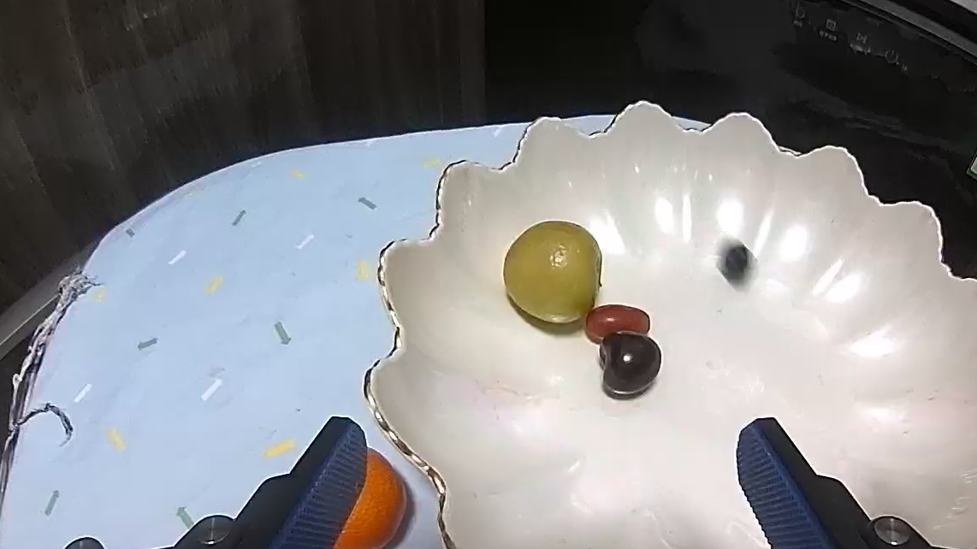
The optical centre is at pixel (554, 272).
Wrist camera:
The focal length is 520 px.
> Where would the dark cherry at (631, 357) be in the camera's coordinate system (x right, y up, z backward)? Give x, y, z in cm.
[3.6, -3.2, -22.0]
